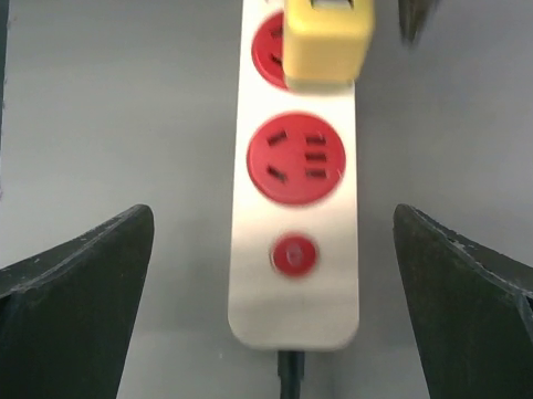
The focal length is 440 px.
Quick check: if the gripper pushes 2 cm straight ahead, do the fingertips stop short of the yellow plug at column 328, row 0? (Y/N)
Y.
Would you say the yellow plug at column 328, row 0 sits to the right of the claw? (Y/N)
Y.
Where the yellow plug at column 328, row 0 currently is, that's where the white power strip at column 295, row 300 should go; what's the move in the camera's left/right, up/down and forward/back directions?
0.9 cm right; 9.4 cm up; 1.9 cm back.
